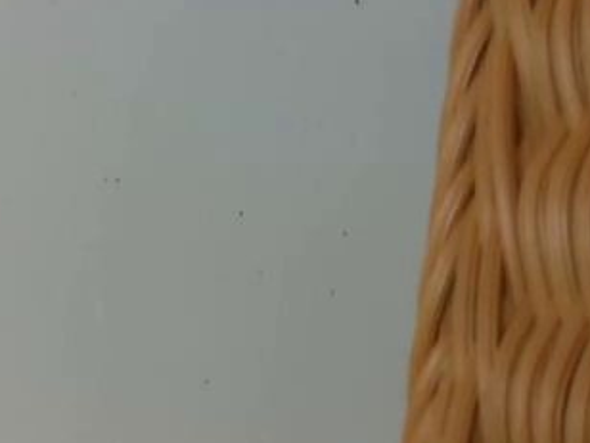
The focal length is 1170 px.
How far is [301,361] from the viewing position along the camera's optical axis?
0.936 ft

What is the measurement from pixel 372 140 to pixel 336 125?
11 millimetres

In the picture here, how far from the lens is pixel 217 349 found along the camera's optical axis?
0.900ft

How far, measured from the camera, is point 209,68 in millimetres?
286

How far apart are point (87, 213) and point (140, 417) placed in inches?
1.88

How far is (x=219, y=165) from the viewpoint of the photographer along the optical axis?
0.927ft

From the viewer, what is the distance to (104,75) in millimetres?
271

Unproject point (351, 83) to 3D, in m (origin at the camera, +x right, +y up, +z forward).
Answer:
(0.014, 0.035, 0.306)

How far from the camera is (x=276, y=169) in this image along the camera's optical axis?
0.954 feet

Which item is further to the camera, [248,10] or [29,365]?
[248,10]

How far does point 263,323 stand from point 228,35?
7.0 cm

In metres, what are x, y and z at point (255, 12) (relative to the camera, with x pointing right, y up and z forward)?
(-0.010, 0.051, 0.295)

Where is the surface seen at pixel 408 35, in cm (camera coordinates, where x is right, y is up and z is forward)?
(2.9, 4.8, 31.8)

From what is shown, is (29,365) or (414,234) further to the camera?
(414,234)

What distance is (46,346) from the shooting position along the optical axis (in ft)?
0.831

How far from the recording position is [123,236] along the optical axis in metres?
0.267

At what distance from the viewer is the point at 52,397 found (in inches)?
9.92

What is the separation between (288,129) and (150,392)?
0.075 metres

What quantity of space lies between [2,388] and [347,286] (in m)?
0.092

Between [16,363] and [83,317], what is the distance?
1.9 centimetres

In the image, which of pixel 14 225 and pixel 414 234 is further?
pixel 414 234
